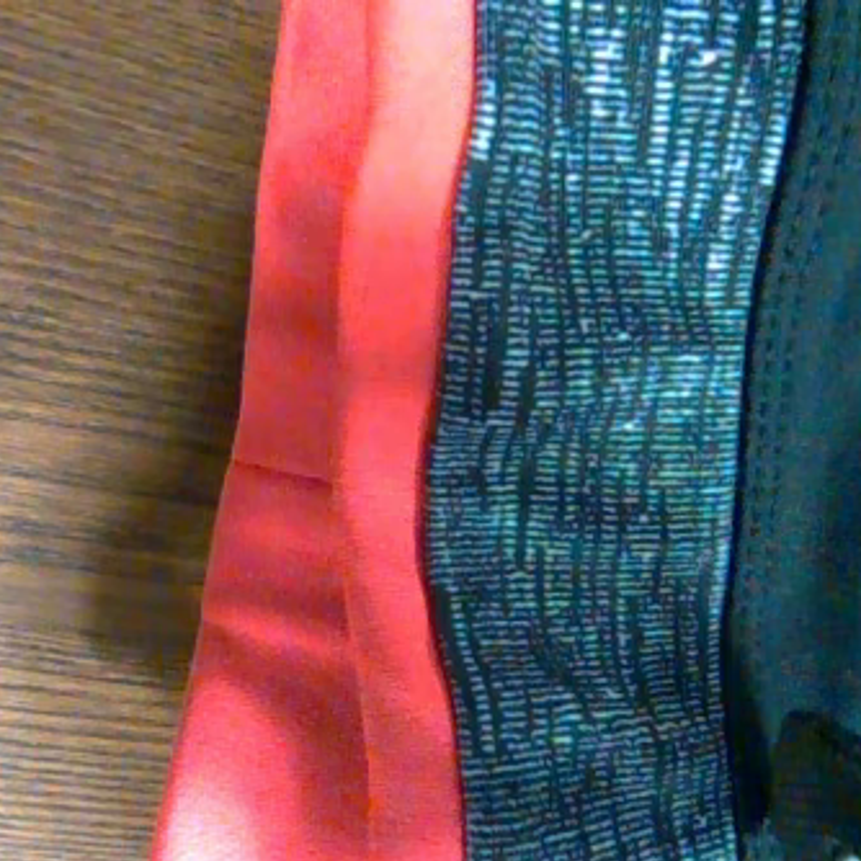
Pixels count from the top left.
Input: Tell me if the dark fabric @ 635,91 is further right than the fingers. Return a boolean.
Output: True
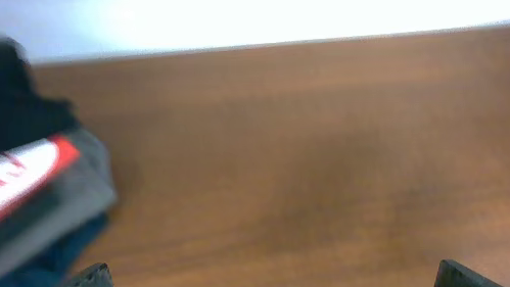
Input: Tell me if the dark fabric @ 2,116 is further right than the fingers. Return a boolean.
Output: False
